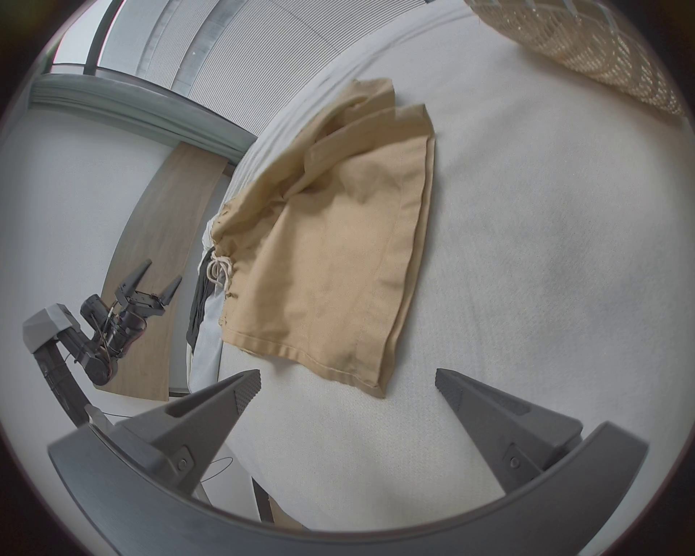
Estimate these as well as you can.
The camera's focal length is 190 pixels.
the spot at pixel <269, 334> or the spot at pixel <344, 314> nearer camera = spot at pixel <344, 314>
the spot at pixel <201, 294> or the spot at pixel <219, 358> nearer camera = spot at pixel <219, 358>
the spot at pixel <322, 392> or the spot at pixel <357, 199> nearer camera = spot at pixel <322, 392>
